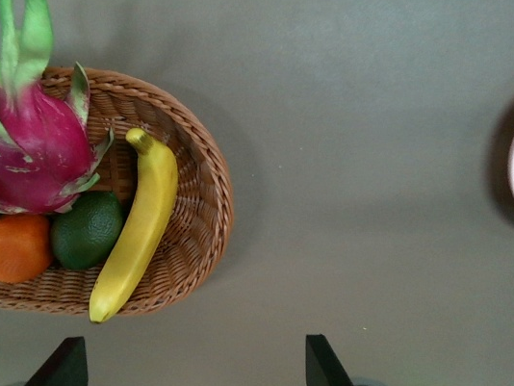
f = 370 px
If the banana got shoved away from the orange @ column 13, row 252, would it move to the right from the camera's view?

yes

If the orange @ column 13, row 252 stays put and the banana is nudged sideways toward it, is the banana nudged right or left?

left

